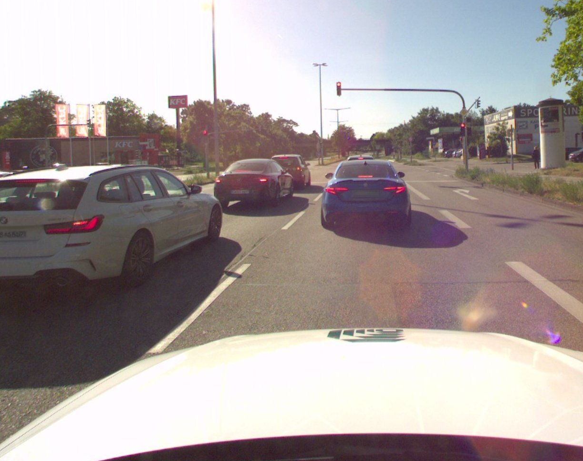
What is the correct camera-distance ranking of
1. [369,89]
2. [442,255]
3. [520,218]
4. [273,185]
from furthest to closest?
1. [369,89]
2. [273,185]
3. [520,218]
4. [442,255]

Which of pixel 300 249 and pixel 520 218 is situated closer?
pixel 300 249

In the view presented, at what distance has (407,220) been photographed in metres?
9.66

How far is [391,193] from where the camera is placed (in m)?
8.99

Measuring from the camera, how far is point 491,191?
17.4m

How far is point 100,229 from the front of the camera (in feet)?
17.5

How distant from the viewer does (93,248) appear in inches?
206

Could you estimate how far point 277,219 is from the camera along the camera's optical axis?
11262mm

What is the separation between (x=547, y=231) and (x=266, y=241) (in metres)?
5.35

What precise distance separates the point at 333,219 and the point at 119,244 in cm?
465

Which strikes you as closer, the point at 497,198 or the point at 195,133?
the point at 497,198

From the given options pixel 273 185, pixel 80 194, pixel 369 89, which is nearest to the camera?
pixel 80 194

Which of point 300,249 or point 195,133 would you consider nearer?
point 300,249

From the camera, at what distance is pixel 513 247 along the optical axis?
23.5ft

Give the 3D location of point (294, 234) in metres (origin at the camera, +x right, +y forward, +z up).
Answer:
(0.10, 9.16, -0.06)

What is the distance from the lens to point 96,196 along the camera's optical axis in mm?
5596

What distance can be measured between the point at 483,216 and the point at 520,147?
2024 inches

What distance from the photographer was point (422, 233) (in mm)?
8690

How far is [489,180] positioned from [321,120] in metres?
46.4

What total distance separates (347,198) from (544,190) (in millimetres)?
9020

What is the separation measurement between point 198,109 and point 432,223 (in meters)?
71.0

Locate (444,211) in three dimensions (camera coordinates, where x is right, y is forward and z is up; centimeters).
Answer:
(400, 1164, 45)

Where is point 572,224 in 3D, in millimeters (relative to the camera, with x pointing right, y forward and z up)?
(5979, 9204, 85)
